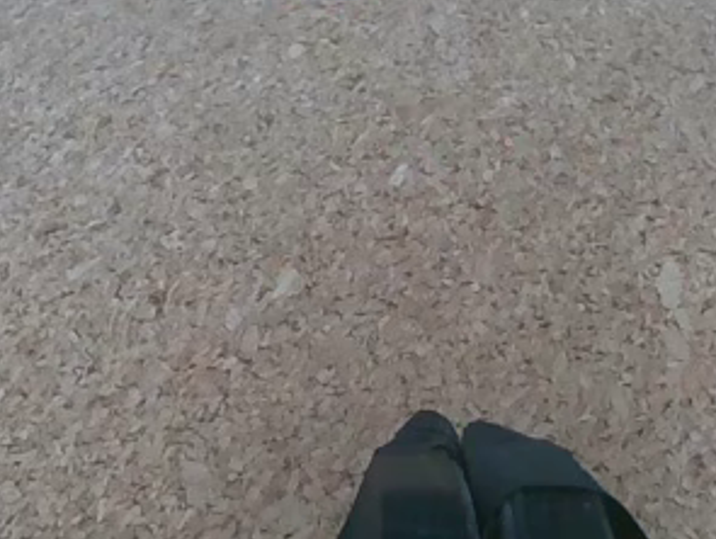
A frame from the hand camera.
(1) the spot at (508, 176) further from lens than the spot at (190, 443)
(yes/no)
Solution: Yes
(2) Length of the straight line joining the spot at (309, 280) and the spot at (586, 173)?
Solution: Around 43 millimeters
(3) Find the distance between the spot at (586, 173) and the camera.
Solution: Around 138 millimeters
(4) Does the gap between the lens and the spot at (627, 25) exceed 80 millimeters? (yes/no)
Solution: Yes
